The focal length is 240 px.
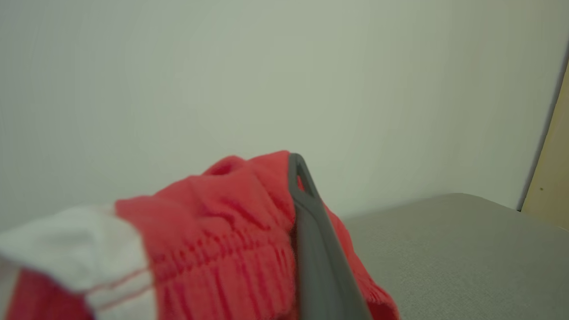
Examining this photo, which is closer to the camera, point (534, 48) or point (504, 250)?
point (504, 250)

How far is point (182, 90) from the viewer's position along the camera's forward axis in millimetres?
392

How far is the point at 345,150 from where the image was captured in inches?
21.77

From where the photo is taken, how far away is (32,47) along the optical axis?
30.2 cm

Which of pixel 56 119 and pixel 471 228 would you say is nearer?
pixel 56 119

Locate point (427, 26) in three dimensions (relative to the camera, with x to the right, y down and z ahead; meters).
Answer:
(0.311, -0.289, 0.513)

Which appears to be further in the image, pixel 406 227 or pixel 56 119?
pixel 406 227

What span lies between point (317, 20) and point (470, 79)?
45.7cm

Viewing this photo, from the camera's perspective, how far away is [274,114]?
1.523ft

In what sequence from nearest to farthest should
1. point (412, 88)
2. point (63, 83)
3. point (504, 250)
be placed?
point (63, 83), point (504, 250), point (412, 88)

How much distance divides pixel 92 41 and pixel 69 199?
26.1 centimetres

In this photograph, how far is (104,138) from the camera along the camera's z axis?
376 millimetres

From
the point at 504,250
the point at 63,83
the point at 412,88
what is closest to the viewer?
the point at 63,83

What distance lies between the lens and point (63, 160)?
0.366 m

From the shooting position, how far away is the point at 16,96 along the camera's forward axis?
315 millimetres

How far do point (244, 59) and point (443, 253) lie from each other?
504mm

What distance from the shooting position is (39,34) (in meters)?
0.300

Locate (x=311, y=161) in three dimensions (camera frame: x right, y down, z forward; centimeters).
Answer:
(6.3, 0.4, 53.6)

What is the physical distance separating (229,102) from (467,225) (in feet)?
1.859

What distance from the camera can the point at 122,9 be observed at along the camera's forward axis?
1.066ft

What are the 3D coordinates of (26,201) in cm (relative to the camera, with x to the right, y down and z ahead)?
(-42.2, 6.9, 36.6)

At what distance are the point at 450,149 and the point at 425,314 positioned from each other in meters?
0.497

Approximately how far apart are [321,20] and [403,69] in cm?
22.4
